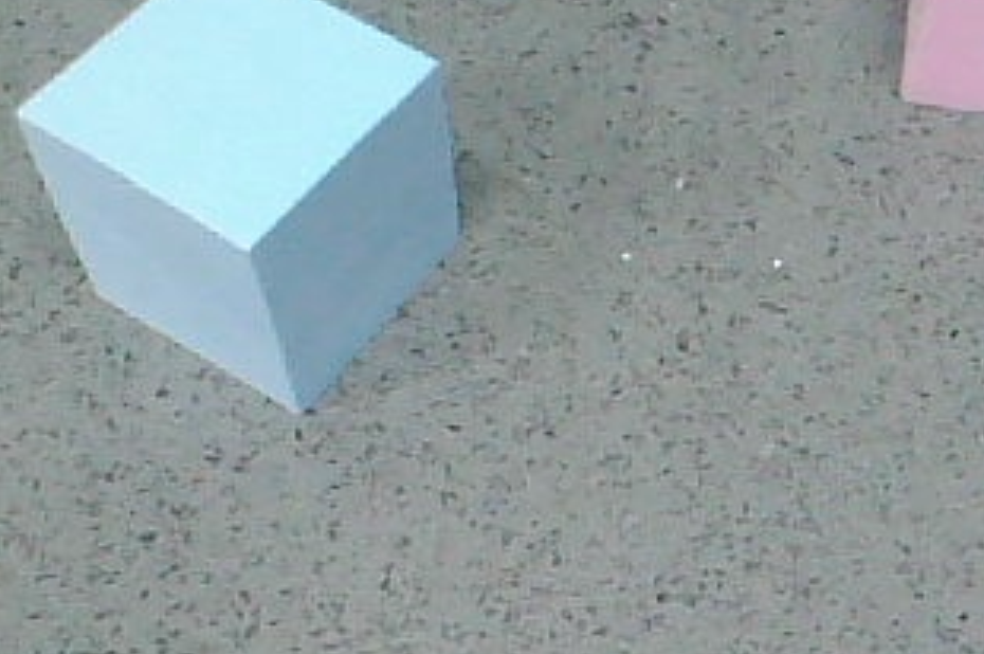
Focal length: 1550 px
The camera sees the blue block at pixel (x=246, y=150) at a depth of 0.303 metres.
